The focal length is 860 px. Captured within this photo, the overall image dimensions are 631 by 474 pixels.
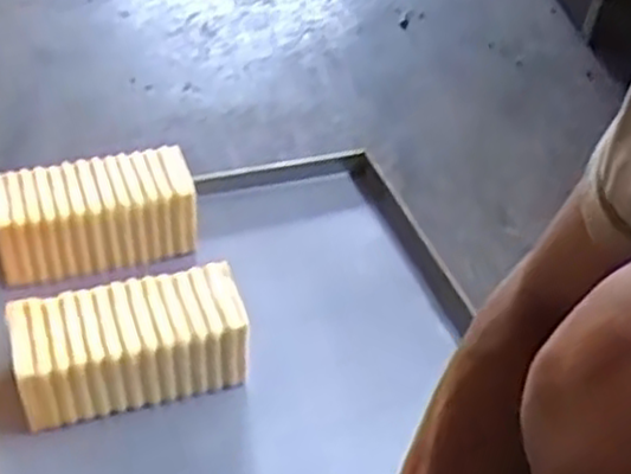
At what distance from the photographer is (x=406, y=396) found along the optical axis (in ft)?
2.559

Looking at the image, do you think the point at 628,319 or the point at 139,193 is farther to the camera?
the point at 139,193

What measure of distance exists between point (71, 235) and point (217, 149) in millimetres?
239

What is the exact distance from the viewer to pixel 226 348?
2.368ft

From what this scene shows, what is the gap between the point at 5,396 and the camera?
2.549 feet

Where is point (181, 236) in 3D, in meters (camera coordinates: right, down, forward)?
(-0.137, -0.001, 0.872)

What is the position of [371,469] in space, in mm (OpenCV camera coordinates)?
(46, 193, 713)

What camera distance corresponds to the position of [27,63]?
113.6 cm

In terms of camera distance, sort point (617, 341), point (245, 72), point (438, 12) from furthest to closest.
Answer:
point (438, 12) > point (245, 72) > point (617, 341)

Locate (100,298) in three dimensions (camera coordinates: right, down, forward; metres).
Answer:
(-0.183, 0.052, 0.723)

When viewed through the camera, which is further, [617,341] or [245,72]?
[245,72]

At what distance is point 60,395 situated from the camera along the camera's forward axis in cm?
68.0

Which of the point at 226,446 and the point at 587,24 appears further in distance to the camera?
the point at 587,24

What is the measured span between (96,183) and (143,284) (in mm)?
189

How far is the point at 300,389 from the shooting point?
775mm

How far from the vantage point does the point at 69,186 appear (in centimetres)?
86.5

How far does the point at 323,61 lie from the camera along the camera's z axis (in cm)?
119.9

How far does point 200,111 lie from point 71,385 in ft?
1.633

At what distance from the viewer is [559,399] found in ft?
1.031

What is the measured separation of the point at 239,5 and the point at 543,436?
106.6cm

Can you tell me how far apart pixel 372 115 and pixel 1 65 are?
0.506 meters

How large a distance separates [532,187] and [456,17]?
15.95 inches

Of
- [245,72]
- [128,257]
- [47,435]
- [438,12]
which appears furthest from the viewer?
[438,12]
